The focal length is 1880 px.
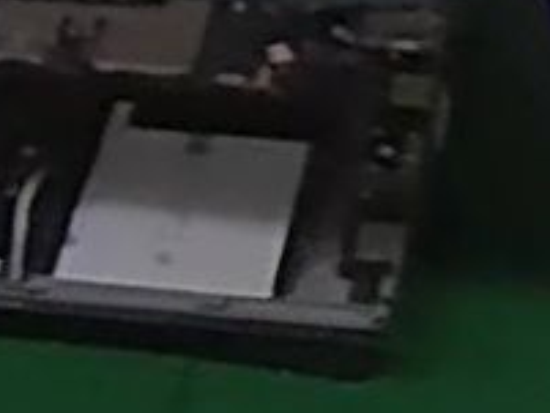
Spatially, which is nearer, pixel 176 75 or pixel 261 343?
pixel 261 343

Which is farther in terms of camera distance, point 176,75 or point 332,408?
point 176,75

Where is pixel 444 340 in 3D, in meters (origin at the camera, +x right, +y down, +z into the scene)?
(0.056, 0.044, 0.615)

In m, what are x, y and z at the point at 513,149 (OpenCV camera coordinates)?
(0.083, -0.020, 0.653)

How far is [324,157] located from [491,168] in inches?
2.30

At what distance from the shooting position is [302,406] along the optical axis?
0.61 meters

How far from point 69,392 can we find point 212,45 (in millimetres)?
150

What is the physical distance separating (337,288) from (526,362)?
65 mm

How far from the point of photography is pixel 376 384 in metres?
0.61

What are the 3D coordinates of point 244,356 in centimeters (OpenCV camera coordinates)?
(-1.0, 5.0, 62.2)

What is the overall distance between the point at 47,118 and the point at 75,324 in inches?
3.42

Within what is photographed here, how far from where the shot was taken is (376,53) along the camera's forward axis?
681mm

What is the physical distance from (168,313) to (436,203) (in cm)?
10.0

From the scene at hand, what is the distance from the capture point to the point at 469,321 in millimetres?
620

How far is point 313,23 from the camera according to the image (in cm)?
69.9

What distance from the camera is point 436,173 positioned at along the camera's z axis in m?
0.65

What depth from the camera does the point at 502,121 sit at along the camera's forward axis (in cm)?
66.2

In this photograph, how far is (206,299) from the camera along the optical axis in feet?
2.04

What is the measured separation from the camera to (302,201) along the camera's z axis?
638mm

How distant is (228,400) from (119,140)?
10.8 cm
